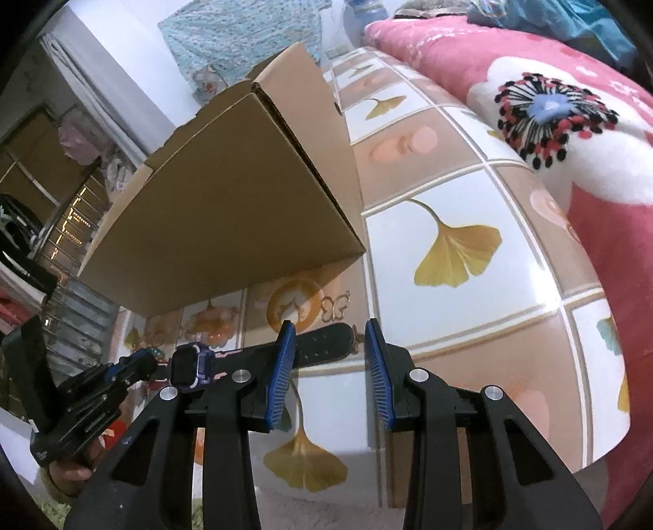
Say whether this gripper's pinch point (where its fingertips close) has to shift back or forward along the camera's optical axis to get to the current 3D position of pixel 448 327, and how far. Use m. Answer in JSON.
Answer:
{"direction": "back", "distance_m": 0.022}

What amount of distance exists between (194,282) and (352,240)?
0.420ft

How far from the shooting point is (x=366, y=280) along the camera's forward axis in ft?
0.473

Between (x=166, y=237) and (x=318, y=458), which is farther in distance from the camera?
(x=166, y=237)

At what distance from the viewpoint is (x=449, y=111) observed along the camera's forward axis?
173 mm

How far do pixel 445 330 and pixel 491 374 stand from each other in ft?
0.103

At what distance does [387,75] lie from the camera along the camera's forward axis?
267 mm

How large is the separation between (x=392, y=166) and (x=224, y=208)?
0.411ft

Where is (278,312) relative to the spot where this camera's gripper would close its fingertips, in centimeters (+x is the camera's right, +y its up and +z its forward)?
(-3.7, 0.8, 3.3)

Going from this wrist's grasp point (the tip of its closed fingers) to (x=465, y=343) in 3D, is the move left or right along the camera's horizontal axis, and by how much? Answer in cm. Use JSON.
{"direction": "right", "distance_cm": 5.8}

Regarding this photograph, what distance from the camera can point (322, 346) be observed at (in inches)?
5.31

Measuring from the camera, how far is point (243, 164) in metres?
0.093

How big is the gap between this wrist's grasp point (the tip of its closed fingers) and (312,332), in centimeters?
1.8

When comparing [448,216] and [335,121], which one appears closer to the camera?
[448,216]

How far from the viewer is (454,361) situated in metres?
0.098

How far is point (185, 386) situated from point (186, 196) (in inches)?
5.51

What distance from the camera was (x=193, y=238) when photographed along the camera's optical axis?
131 millimetres

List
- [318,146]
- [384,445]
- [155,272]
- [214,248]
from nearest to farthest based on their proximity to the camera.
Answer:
[384,445], [318,146], [214,248], [155,272]

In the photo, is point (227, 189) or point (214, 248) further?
point (214, 248)

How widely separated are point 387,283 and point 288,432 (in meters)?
0.101

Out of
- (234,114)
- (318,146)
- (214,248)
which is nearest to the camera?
(234,114)

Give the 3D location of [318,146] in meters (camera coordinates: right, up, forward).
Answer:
(-0.007, 0.063, 0.117)

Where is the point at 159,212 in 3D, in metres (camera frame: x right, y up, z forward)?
(-0.093, 0.030, 0.109)

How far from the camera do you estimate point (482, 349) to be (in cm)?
9.3

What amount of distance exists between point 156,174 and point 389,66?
37.8cm

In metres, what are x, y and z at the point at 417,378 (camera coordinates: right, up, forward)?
(0.027, -0.035, 0.071)

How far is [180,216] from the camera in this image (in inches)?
4.47
